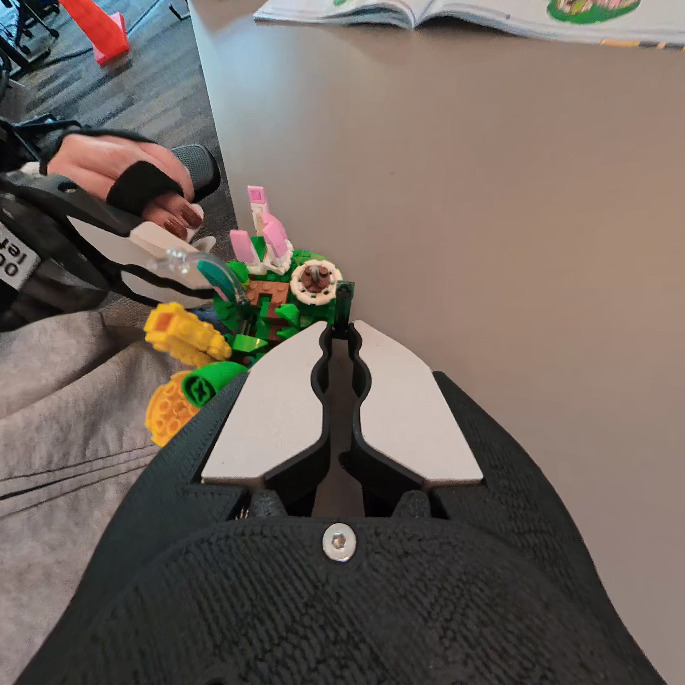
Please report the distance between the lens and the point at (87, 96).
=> ~212.1 centimetres
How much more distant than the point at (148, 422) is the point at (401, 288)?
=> ~4.4 centimetres
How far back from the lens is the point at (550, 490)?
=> ~6.2 centimetres
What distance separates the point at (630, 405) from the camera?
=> ~12.3 centimetres
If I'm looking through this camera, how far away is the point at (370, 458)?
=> ~7.0 centimetres
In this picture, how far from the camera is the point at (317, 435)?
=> ~7.4 centimetres
